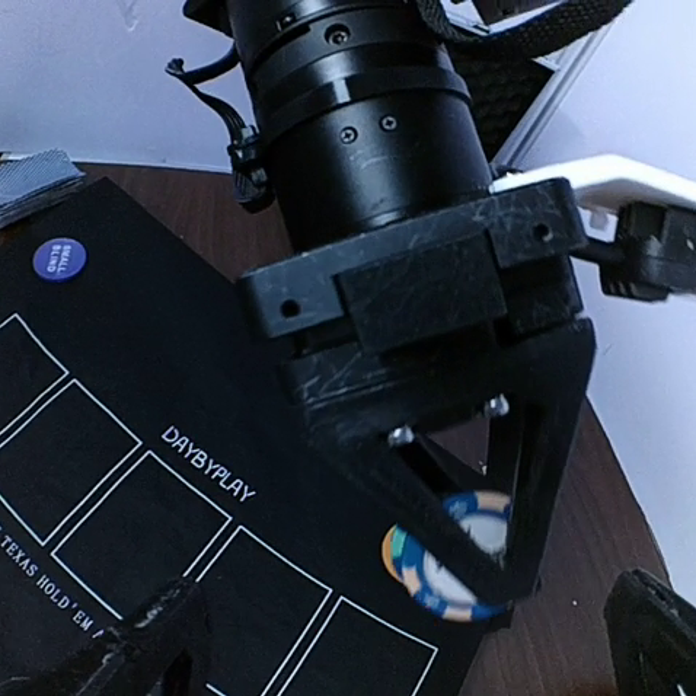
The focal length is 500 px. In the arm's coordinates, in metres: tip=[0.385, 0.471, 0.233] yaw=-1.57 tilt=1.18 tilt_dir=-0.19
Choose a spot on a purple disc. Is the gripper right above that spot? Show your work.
Purple disc: pixel (61, 258)
Going straight down, the gripper lands at: (258, 667)
Offset right in the picture ≈ -0.217 m
Offset up in the picture ≈ 0.257 m
Picture right, in the arm's axes = (cos(yaw), sin(yaw)) = (cos(-1.57), sin(-1.57)) = (0.001, -1.000)
Picture up, in the arm's axes = (-sin(yaw), cos(yaw)) = (1.000, 0.001)
Move = offset right × picture right + offset up × picture up = -0.217 × (0.001, -1.000) + 0.257 × (1.000, 0.001) = (0.257, 0.217) m
New position = tip + move = (0.385, 0.471) + (0.257, 0.217) = (0.642, 0.688) m
Length of the move = √(0.257² + 0.217²) = 0.336 m
Lined up (within 0.02 m)? 0.336 ≥ 0.02, so no
